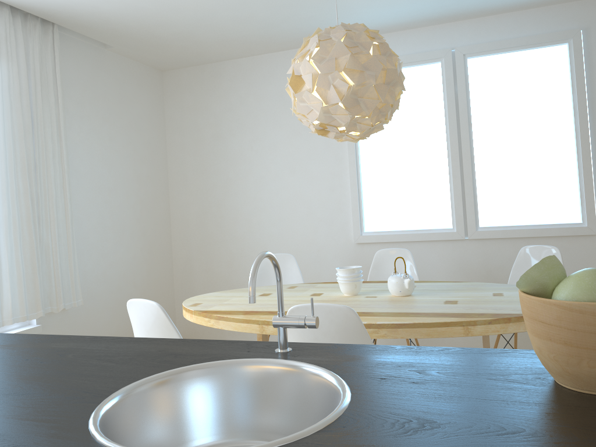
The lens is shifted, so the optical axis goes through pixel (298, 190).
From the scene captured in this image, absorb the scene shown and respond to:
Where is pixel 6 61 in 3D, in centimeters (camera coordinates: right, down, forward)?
(-192, -85, 339)

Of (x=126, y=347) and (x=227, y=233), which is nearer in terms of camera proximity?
(x=126, y=347)

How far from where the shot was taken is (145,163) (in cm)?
485

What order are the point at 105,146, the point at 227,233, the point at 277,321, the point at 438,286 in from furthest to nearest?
1. the point at 227,233
2. the point at 105,146
3. the point at 438,286
4. the point at 277,321

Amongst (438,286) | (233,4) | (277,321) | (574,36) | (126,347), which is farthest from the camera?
(574,36)

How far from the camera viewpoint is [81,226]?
4030mm

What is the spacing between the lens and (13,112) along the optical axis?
3.42 meters

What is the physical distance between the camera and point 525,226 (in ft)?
13.3

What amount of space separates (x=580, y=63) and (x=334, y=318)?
3.25 m

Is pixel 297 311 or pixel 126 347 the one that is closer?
pixel 126 347

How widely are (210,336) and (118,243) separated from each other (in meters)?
1.33

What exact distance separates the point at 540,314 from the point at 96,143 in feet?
13.3

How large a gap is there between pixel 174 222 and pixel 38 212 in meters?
1.73

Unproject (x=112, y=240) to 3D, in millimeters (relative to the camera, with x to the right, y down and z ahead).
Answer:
(-1567, 420, 4356)

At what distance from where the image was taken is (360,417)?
72 cm

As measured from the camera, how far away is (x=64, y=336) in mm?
1337

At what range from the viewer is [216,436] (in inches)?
38.5

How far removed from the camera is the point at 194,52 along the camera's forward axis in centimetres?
466

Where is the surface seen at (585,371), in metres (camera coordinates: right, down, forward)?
(0.41, 0.26, 0.73)

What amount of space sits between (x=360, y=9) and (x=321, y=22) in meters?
0.36

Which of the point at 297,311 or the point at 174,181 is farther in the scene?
the point at 174,181

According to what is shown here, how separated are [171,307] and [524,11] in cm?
412

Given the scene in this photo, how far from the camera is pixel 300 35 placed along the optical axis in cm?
439
